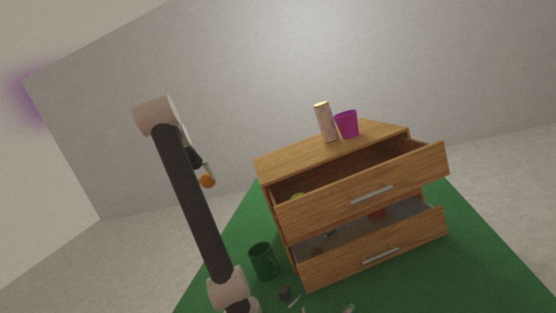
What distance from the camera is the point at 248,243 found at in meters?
1.166

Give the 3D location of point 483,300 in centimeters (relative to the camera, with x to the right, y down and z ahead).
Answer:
(44.4, 31.2, 61.4)

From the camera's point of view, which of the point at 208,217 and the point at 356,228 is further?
the point at 356,228

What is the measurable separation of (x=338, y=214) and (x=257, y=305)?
348mm

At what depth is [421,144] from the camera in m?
0.768

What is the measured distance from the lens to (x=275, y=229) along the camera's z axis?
1.200m

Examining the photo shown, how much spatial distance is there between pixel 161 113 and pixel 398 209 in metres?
0.839

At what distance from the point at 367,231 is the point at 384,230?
0.578ft

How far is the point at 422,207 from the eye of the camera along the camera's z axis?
886 mm

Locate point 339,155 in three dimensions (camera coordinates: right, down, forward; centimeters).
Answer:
(17.7, -0.3, 82.2)

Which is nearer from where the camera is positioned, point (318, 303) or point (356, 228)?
point (318, 303)

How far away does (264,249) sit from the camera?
3.159 feet

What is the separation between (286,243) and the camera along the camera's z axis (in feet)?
2.853

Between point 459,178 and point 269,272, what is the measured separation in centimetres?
219.0

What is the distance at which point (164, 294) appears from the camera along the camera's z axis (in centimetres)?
228.9

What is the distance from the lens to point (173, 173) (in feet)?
2.339

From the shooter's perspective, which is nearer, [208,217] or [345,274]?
[208,217]
